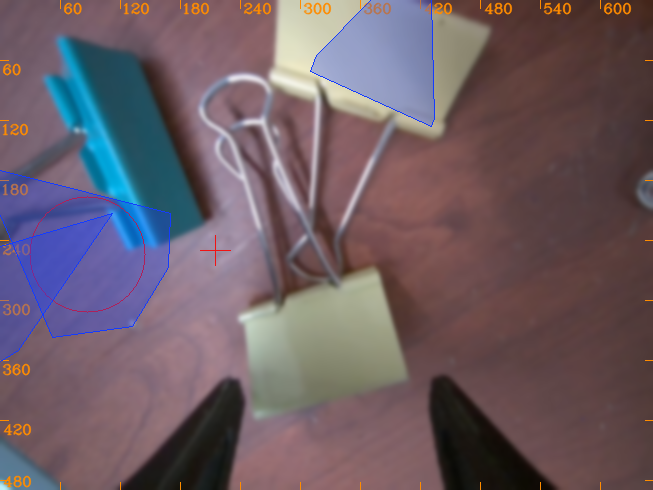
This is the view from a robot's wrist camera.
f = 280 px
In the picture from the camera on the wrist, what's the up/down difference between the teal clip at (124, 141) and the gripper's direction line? 7.6 centimeters up
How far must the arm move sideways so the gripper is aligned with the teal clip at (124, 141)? 5.7 centimeters left
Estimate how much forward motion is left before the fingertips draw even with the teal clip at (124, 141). 1.4 centimeters
